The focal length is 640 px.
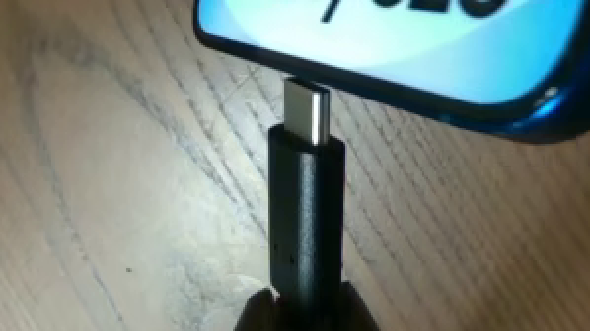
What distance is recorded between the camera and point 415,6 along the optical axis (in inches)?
2.47

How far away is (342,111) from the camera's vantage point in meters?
0.193

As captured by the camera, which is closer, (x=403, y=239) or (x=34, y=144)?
(x=403, y=239)

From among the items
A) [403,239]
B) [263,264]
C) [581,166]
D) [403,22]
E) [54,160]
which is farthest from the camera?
[54,160]

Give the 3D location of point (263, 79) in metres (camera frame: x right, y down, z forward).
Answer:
(-0.010, -0.027, 0.200)

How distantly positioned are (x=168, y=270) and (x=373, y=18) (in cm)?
18.6

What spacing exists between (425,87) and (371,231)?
0.145 meters

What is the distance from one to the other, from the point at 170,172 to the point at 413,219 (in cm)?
8.5

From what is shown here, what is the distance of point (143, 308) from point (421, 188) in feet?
0.392

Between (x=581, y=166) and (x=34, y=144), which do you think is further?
(x=34, y=144)

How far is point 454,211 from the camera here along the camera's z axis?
0.190m

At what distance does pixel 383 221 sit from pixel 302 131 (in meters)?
0.120

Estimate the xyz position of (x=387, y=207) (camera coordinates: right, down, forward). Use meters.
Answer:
(0.028, 0.013, 0.197)

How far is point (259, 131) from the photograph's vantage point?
20.6 centimetres

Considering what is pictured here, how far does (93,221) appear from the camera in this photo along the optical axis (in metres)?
0.244

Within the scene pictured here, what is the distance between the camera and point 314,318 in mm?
83

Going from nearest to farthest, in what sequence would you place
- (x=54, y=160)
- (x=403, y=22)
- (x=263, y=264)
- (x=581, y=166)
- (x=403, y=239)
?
(x=403, y=22), (x=581, y=166), (x=403, y=239), (x=263, y=264), (x=54, y=160)

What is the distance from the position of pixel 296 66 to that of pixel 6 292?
0.784 ft

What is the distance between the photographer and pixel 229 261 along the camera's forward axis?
0.739ft

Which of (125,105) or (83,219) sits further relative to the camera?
(83,219)

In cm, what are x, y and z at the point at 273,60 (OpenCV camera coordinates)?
(-0.3, -1.4, 8.4)

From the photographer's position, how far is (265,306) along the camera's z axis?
90 mm

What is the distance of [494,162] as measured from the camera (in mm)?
181
